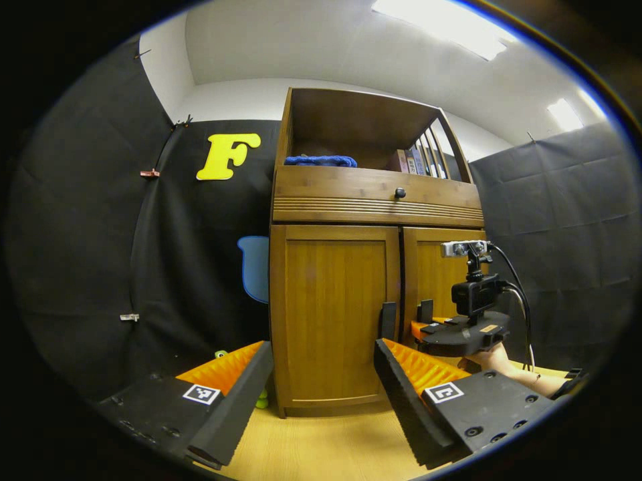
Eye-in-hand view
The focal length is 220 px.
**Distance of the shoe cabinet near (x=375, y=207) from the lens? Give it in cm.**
I'd estimate 46.8cm.

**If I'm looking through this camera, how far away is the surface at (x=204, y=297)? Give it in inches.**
Close to 30.6in.

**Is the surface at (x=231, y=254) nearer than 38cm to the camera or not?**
No

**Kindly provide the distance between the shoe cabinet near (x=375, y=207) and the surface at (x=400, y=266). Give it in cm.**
Estimated: 16.2cm.

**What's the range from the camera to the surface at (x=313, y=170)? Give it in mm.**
480mm from the camera.

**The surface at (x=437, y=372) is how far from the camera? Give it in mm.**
Its depth is about 82mm.

